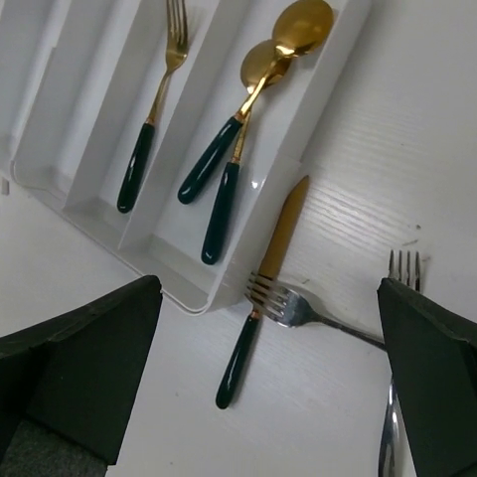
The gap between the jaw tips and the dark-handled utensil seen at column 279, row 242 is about 149 mm.
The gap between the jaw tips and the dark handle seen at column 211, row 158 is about 185 mm.
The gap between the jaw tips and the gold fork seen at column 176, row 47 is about 280 mm.
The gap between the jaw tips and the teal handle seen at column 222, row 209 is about 164 mm.
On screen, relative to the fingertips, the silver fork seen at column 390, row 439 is lower.
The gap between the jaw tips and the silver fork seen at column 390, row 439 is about 179 mm.
